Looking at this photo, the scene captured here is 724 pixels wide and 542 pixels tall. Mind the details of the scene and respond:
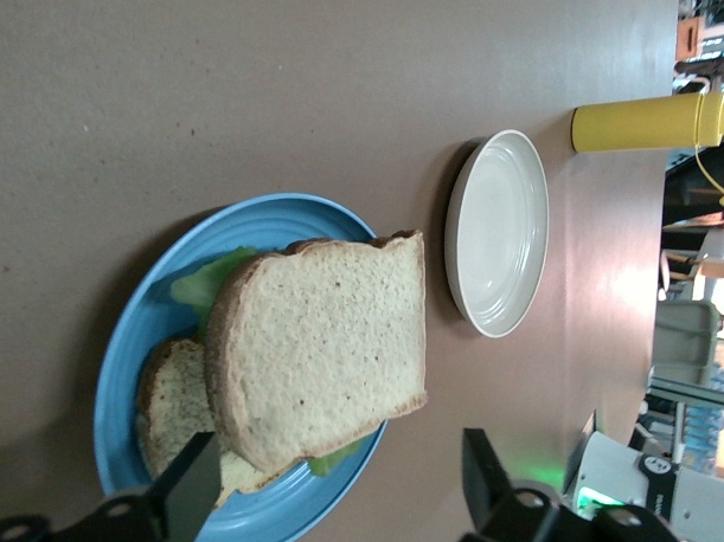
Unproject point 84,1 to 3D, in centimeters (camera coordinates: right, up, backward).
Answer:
(-11.0, 10.7, -18.4)

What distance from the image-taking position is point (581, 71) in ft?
2.031

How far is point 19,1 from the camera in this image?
17.0 centimetres

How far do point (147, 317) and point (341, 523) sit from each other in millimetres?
226

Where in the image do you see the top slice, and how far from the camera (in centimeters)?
[314,343], 21.3 centimeters

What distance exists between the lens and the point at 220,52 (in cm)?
22.9

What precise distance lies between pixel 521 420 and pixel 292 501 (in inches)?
16.01

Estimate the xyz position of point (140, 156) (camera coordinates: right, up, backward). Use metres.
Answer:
(-0.099, 0.051, -0.206)

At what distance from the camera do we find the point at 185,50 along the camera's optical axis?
0.216 meters

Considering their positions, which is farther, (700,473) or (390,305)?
(700,473)

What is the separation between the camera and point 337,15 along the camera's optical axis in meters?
0.283

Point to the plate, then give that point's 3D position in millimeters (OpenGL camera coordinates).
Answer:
(127, 336), at (-101, -28, -199)

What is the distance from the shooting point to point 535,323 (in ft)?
1.936

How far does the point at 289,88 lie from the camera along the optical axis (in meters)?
0.262

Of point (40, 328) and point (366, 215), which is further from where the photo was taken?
point (366, 215)

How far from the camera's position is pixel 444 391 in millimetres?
431

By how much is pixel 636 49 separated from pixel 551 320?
0.579m

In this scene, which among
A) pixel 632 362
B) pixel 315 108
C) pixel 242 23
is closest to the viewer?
pixel 242 23

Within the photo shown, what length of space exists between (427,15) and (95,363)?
32.6 centimetres
